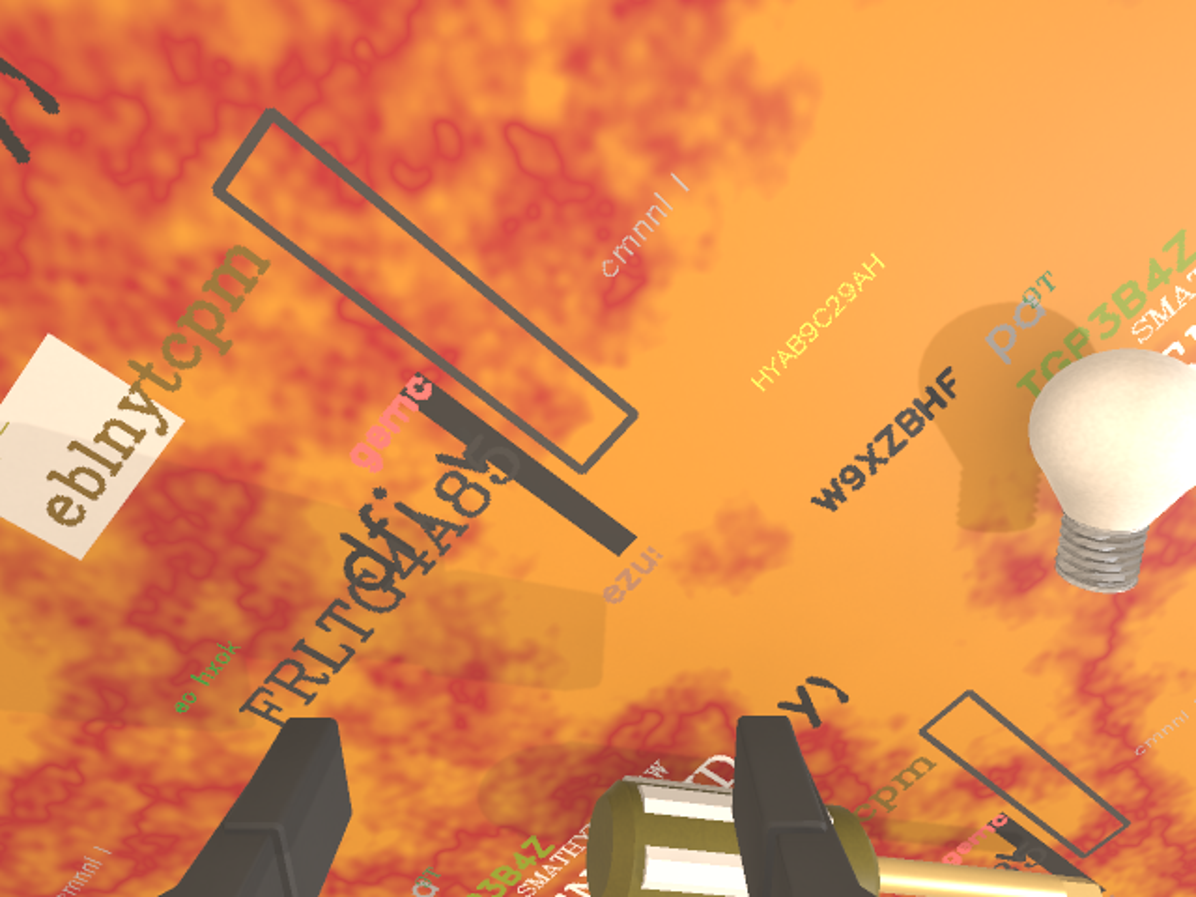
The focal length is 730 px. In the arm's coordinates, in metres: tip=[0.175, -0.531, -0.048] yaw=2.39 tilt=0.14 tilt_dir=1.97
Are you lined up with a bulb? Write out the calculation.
Bulb: at (1114, 458)
Spot straight below the gripper: (534, 677)
Offset right in the picture ≈ 0.084 m
Offset up in the picture ≈ 0.047 m
Picture right, in the arm's axes = (cos(yaw), sin(yaw)) = (cos(2.39), sin(2.39)) = (-0.731, 0.683)
Picture up, in the arm's axes = (-sin(yaw), cos(yaw)) = (-0.683, -0.731)
Move = offset right × picture right + offset up × picture up = 0.084 × (-0.731, 0.683) + 0.047 × (-0.683, -0.731) = (-0.094, 0.023) m
Target = tip + move = (0.175, -0.531) + (-0.094, 0.023) = (0.081, -0.508) m
Distance to move = √((-0.094)² + 0.023²) = 0.097 m
Lined up (within 0.02 m)? 0.097 ≥ 0.02, so no
